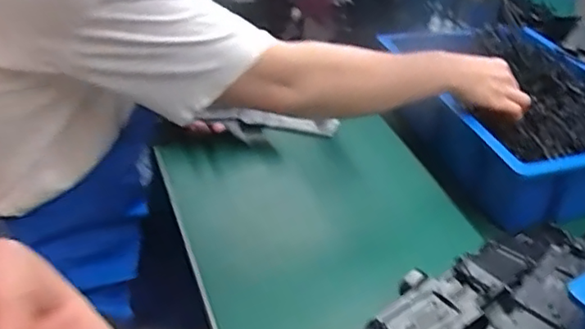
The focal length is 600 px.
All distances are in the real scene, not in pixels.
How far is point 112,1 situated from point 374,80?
0.288 metres

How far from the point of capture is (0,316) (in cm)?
15.2

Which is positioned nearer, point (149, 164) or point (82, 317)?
point (82, 317)

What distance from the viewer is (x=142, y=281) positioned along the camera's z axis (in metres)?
0.918

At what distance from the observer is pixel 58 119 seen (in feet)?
2.595

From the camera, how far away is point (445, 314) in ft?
1.867

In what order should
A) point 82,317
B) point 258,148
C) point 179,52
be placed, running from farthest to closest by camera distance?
point 258,148
point 179,52
point 82,317

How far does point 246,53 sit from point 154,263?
38.1 centimetres

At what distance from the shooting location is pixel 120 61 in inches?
27.73

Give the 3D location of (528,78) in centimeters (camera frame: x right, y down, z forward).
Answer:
(37.6, -13.9, 91.1)

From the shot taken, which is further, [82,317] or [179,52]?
[179,52]

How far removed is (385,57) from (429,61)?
6.1cm

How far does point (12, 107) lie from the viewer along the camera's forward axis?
2.556 feet

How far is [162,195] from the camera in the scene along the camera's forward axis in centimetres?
90.1

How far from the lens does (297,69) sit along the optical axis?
2.231 ft

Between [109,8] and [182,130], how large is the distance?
27.2 centimetres

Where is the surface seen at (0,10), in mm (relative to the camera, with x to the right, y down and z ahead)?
(-298, -159, 707)

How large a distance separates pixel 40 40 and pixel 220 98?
19.3 cm

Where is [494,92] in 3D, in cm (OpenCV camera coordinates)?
(26.9, -9.7, 76.9)

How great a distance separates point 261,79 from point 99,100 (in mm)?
206

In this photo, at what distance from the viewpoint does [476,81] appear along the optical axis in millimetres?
756

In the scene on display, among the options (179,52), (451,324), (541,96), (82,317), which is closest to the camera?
(82,317)

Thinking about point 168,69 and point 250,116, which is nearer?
point 168,69
